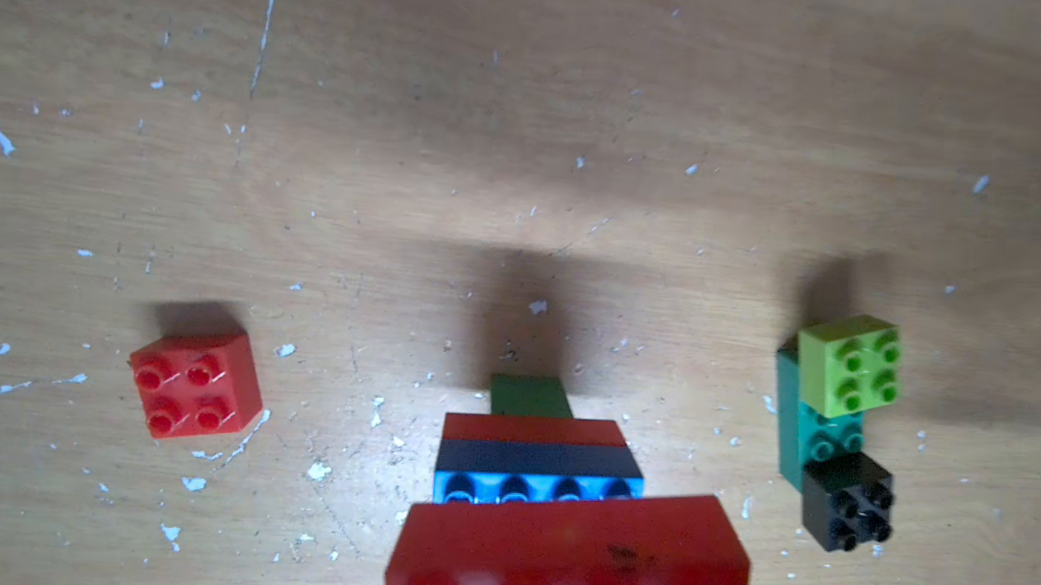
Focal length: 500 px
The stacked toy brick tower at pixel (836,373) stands 42 mm high.
